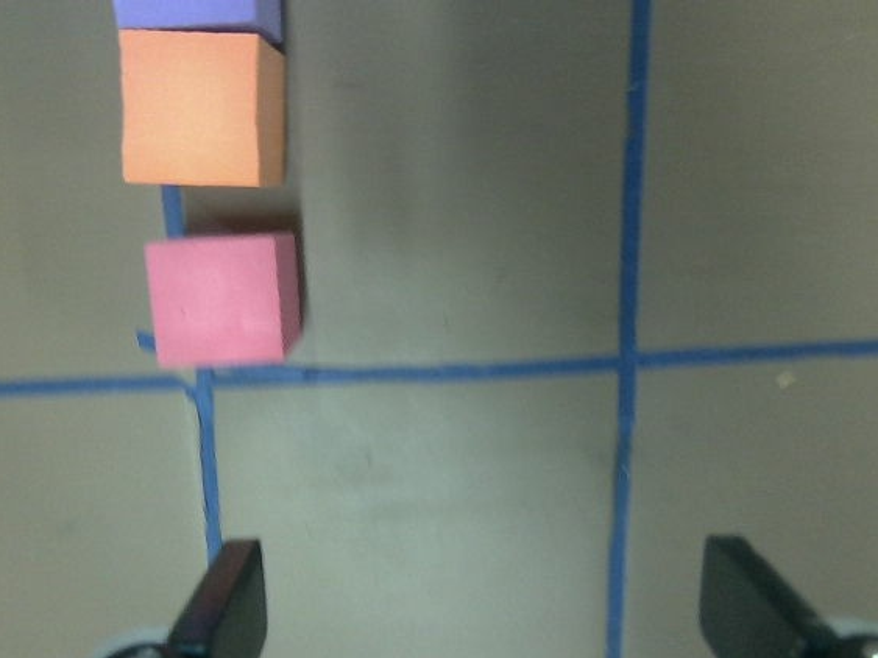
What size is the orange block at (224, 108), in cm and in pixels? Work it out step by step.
Physical span ≈ 7.9 cm
Edges: (123, 108), (284, 108)
Span in pixels = 284 − 123 = 161 px
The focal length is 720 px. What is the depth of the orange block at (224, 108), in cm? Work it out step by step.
Distance = focal length × physical span / span in pixels = 720 × 7.9 / 161 = 35.3 cm
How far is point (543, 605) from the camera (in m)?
0.471
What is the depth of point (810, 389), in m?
0.440
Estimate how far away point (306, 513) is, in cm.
44.6
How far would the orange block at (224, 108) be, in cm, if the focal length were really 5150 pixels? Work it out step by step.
Distance = focal length × physical span / span in pixels = 5150 × 7.9 / 161 = 252.7 cm
